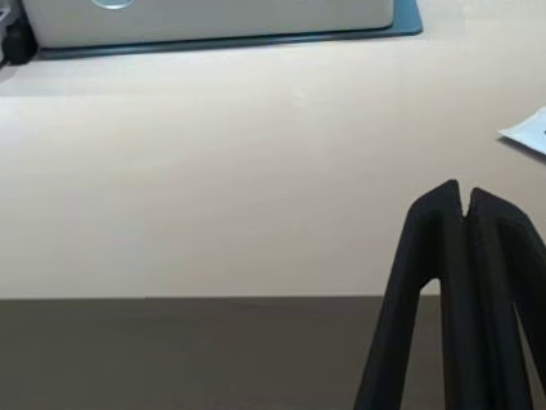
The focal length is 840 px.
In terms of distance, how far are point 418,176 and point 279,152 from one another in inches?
3.59

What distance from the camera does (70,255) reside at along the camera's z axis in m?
0.47

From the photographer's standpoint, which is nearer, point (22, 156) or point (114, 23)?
point (22, 156)

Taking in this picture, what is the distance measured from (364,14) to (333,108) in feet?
0.37

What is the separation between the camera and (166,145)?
55.2cm

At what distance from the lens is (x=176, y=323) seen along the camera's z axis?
44.4cm

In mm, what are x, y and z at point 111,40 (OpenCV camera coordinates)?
(-119, -122, 663)

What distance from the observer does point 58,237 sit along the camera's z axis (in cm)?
48.7

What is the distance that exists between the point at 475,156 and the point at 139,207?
201mm

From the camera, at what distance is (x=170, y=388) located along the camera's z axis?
0.48 m

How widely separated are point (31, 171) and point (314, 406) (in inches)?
8.93

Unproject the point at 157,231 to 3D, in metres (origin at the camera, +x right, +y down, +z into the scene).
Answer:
(-0.063, 0.016, 0.480)

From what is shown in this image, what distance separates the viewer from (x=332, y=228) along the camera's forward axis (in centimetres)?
46.4

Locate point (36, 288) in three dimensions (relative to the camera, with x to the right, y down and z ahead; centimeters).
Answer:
(-12.0, 4.4, 45.3)

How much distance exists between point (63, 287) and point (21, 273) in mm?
28

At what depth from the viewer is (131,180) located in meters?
0.52

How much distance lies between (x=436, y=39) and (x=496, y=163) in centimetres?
17.1

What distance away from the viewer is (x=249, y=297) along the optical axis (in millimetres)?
429

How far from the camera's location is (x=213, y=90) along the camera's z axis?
603 mm
